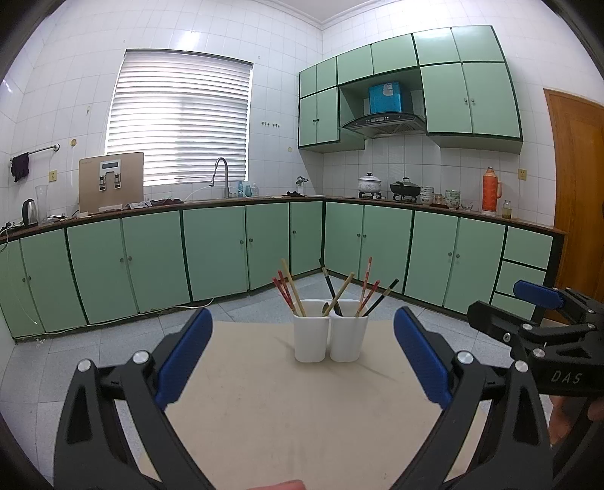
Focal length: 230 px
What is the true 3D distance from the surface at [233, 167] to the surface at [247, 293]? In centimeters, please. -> Around 124.5 centimeters.
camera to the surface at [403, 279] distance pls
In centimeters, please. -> Around 175.9 centimeters.
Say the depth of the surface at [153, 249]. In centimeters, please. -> Around 132.1 centimeters.
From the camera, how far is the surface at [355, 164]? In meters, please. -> Around 2.582 meters.
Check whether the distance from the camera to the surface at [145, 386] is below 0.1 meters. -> Yep.
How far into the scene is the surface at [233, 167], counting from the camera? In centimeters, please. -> Around 216.5 centimeters.
